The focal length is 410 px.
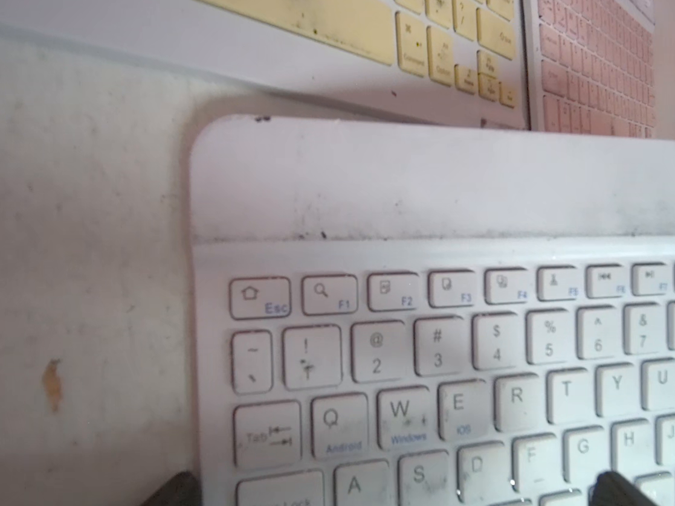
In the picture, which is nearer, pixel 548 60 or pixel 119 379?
pixel 119 379

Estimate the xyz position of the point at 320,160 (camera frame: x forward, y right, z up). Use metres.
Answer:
(0.100, -0.003, 0.021)

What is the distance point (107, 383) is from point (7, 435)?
16 mm

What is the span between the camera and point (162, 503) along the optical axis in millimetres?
86

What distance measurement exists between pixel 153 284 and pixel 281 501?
5.8cm

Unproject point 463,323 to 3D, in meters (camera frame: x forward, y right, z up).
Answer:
(0.110, 0.036, -0.019)

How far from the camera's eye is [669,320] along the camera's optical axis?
12.1 centimetres

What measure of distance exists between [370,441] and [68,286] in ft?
0.249

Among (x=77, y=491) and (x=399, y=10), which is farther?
(x=399, y=10)

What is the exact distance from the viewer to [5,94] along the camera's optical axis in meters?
0.084

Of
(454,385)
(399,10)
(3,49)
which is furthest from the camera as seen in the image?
(399,10)

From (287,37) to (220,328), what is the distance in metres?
0.076

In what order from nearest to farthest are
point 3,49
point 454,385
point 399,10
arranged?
point 3,49 → point 454,385 → point 399,10

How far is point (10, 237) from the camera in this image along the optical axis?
8.4 cm

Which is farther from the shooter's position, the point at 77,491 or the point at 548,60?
the point at 548,60

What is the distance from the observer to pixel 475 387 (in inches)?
4.38

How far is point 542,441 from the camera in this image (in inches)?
4.45

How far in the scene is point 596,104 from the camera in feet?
0.837

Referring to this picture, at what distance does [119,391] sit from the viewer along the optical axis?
9.2 cm

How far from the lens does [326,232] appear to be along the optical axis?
10.1 centimetres

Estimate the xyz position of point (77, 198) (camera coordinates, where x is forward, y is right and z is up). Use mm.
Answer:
(90, -51, 10)

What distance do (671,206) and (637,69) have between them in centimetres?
27.2

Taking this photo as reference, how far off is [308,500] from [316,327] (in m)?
0.041
